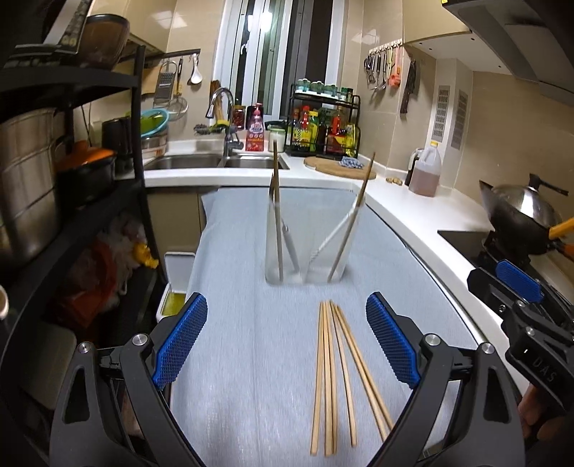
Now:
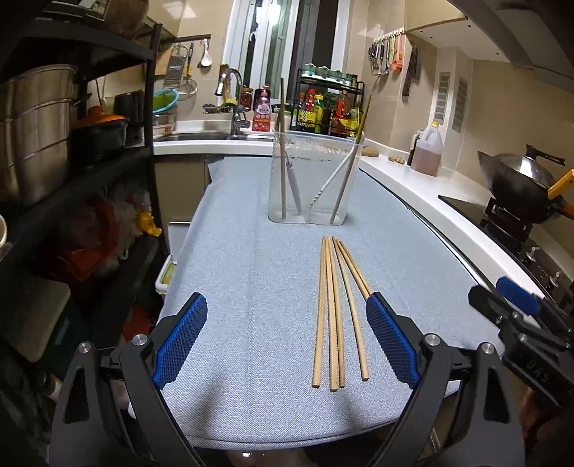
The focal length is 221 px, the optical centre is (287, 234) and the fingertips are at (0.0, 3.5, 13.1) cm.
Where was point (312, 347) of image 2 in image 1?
[310, 421]
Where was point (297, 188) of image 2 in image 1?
[293, 248]
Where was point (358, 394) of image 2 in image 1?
[347, 459]
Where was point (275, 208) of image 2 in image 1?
[273, 266]
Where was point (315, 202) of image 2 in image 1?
[313, 259]
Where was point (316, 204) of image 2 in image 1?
[314, 260]
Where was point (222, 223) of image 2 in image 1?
[221, 290]
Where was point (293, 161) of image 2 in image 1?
[289, 221]
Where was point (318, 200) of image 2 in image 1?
[316, 258]
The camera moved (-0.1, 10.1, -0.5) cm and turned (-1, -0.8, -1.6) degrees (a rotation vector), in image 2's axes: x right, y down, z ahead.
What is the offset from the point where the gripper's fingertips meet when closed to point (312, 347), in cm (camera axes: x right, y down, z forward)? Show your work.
Match in image 1: (310, 421)
Lens distortion: too large to triangulate
Estimated depth ≈ 18.7 cm
Right of the camera ≈ 2.3 cm
Down from the camera ≈ 10.6 cm
Offset = (right, down, depth) − fingertips = (2.3, 10.6, 18.7) − (0.0, 3.5, 13.1) = (2.3, 7.1, 5.6) cm
Would closing now pinch that exact spot? no
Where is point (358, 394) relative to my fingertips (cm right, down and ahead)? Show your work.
Match in image 1: (347, 459)
Lens distortion: too large to triangulate
Estimated depth ≈ 14.4 cm
Right of the camera ≈ 6.0 cm
Down from the camera ≈ 13.7 cm
Offset = (right, down, depth) − fingertips = (6.0, 13.7, 14.4) − (0.0, 3.5, 13.1) = (6.0, 10.2, 1.3) cm
Would closing now pinch that exact spot? no
